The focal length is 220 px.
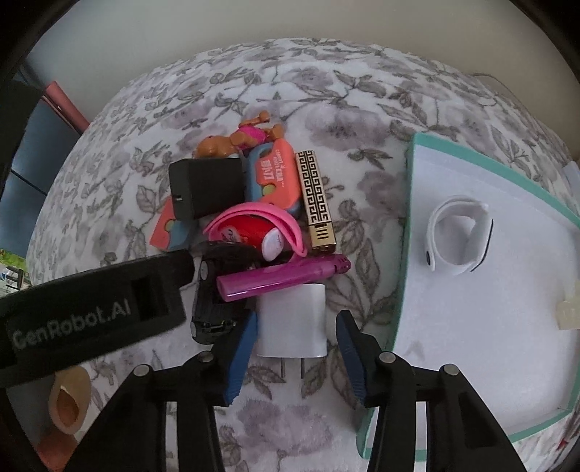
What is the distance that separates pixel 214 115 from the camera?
22.7cm

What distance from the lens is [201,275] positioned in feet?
0.37

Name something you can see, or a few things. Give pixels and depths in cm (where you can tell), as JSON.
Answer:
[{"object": "white charger", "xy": [292, 320], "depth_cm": 12.1}, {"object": "magenta lighter", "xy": [283, 278], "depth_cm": 12.0}, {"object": "car", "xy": [210, 301], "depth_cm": 12.4}, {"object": "white band", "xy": [459, 236]}, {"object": "tray", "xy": [406, 254], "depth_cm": 12.6}]

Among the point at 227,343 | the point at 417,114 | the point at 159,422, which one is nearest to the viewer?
the point at 159,422

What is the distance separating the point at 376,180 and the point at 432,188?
50 millimetres

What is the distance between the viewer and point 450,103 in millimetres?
183

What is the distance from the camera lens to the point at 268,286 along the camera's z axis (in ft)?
0.38

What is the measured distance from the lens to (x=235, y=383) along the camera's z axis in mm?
73

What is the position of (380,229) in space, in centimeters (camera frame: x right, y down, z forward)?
(6.4, -2.0, 15.7)

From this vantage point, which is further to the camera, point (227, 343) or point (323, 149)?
point (323, 149)

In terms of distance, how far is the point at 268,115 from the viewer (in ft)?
0.53

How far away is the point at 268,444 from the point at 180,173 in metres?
0.20

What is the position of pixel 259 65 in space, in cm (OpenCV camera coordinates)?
(-5.6, -30.6, 25.9)

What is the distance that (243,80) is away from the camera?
0.805ft

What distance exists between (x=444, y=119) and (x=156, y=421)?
1.083 ft

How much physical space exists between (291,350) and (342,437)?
8.4 cm

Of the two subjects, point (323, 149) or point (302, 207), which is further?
point (323, 149)

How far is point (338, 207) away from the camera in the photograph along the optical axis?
16.7cm
